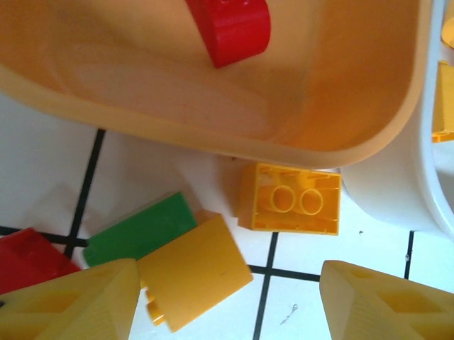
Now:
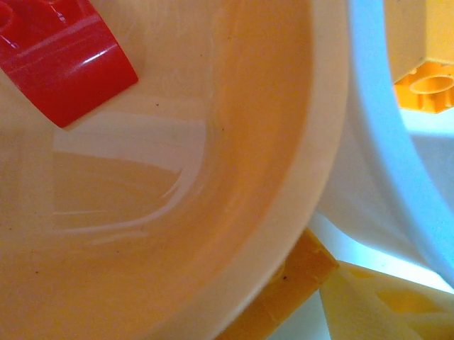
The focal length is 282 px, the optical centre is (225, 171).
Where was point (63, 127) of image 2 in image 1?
[217, 69]
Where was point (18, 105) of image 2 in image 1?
[189, 45]
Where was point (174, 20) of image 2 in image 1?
[289, 20]
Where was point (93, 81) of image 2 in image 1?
[250, 45]
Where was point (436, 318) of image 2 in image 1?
on the gripper
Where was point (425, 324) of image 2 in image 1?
on the gripper
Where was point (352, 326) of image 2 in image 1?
on the gripper
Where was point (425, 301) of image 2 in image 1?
on the gripper
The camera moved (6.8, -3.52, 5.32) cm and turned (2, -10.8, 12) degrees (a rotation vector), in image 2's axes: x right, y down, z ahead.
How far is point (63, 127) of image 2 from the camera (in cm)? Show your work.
Same point in image 1: (217, 69)
Lens distortion: small
Without the rotation = (217, 69) rotated by (-2, 10.8, -12) degrees = (250, 78)
Parallax in x = 250 - 63 = 187 px
Pixels from centre = 250 - 225 = 25 px
Depth = (focal length * move right - pixels from centre * move ahead) / parallax = (282 * 6.8 - 25 * 5.32) / 187 = (1917.6 - 133) / 187 = 1784.6 / 187 = 9.5 cm
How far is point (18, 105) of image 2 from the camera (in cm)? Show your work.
Same point in image 1: (189, 45)
Lens distortion: small
Without the rotation = (189, 45) rotated by (-2, 10.8, -12) degrees = (218, 63)
Parallax in x = 218 - 18 = 200 px
Pixels from centre = 218 - 225 = -7 px
Depth = (focal length * move right - pixels from centre * move ahead) / parallax = (282 * 6.8 - (-7) * 5.32) / 200 = (1917.6 - (-37.24)) / 200 = 1954.84 / 200 = 9.8 cm
